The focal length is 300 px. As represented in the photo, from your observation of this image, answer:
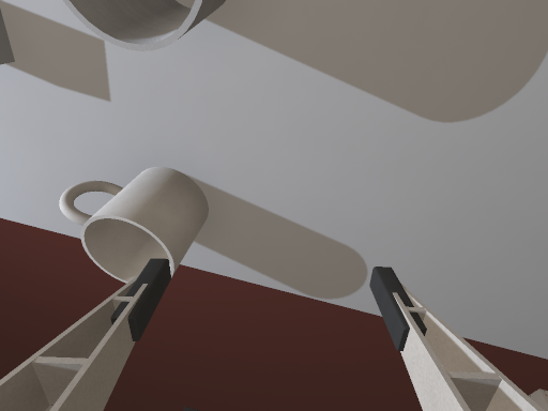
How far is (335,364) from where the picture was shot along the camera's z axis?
198.0 cm

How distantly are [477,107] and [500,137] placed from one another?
0.03 metres

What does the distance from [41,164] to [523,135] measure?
0.42 metres

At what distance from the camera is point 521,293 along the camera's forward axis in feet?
0.95

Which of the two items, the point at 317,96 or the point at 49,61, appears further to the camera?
the point at 49,61

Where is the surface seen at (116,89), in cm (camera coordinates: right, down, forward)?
(-12.9, -9.5, 24.5)

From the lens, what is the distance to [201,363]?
2321 mm

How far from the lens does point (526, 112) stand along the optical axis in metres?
0.20

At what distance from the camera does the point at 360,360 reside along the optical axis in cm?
189.9

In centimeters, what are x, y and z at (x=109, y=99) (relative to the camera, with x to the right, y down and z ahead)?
(-13.8, -8.9, 25.1)

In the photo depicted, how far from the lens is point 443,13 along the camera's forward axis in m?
0.18

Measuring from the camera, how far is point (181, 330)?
2.09 meters

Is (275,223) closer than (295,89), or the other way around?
(295,89)

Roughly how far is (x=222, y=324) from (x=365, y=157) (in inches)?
76.72

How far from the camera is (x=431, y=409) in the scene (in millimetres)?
80

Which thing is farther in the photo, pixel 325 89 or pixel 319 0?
pixel 325 89

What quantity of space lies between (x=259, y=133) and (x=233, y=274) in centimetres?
17.9

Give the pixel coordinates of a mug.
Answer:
(146, 207)
